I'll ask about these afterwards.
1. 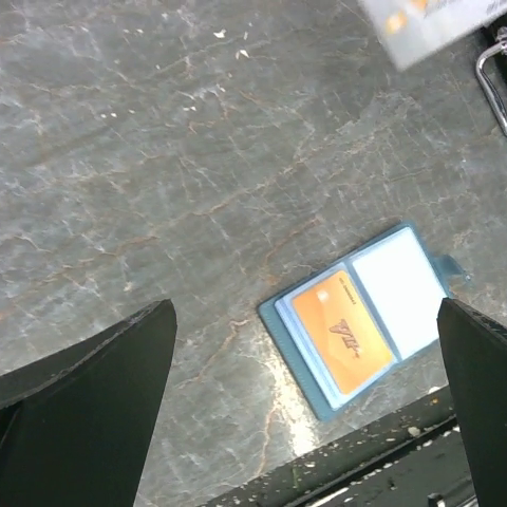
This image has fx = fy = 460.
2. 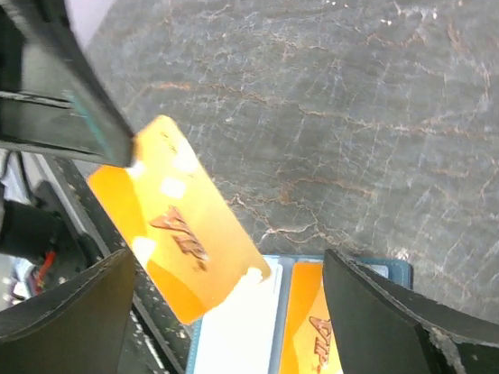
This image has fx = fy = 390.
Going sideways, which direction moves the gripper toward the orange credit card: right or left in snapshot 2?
Left.
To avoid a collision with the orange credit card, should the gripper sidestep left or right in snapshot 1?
Left.
